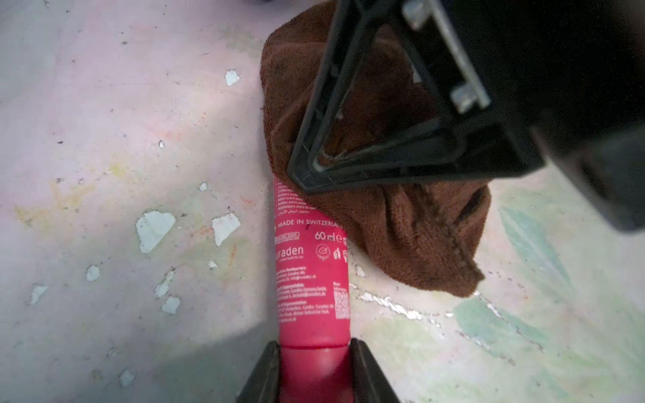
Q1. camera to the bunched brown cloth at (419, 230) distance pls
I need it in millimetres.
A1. about 81 mm

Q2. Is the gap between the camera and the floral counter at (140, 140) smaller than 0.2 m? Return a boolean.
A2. true

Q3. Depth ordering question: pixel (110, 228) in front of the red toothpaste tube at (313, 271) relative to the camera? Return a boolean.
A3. false

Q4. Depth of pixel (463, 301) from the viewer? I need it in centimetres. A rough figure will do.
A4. about 11 cm

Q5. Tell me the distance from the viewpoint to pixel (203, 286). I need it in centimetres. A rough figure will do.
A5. about 11 cm

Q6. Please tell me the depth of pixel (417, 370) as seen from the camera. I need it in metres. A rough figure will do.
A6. about 0.10 m

